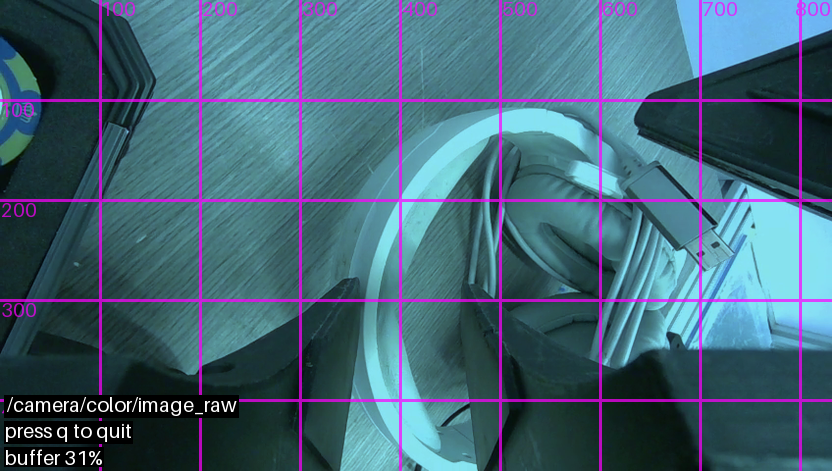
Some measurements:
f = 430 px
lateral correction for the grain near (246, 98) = left
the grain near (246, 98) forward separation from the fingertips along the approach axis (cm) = 7.6
